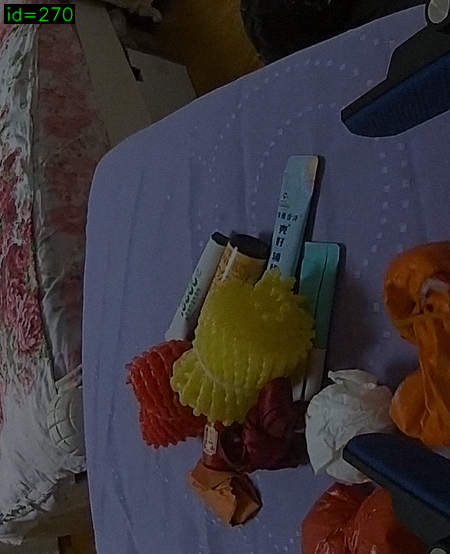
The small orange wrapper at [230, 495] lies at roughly 0.242 metres from the camera.
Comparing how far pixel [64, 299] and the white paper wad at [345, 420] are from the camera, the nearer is the white paper wad at [345, 420].
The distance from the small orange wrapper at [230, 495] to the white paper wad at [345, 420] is 0.119 metres.
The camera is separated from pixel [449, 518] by 0.065 metres.
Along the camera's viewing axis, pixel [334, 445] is 0.163 metres out.
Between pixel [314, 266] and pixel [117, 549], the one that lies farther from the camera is pixel [117, 549].
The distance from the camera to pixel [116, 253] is 0.389 metres.
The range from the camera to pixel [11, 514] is 0.912 metres.
